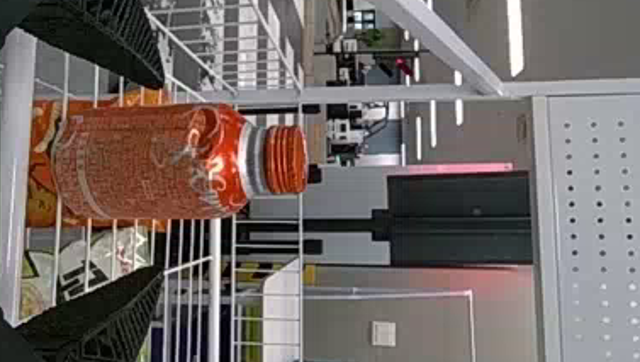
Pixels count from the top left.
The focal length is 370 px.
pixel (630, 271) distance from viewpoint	1.2 feet
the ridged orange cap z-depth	0.6 feet
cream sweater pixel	cream sweater not found
